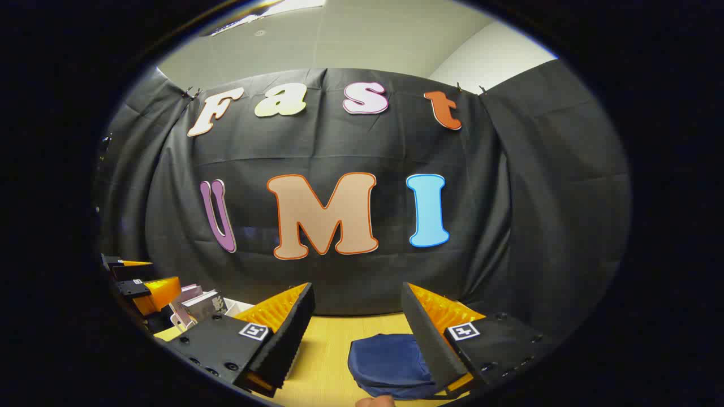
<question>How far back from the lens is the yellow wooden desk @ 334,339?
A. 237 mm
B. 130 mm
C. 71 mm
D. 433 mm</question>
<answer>D</answer>
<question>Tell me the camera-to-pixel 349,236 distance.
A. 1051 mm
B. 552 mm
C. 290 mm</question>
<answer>B</answer>
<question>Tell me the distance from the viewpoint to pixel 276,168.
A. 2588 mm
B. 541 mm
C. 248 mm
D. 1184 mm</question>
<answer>B</answer>
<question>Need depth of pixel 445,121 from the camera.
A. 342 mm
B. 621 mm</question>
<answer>B</answer>
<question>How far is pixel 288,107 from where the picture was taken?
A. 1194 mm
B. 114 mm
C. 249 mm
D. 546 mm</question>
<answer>D</answer>
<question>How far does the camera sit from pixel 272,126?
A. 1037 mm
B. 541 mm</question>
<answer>B</answer>
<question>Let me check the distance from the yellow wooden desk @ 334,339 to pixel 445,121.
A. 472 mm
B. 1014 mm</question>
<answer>B</answer>
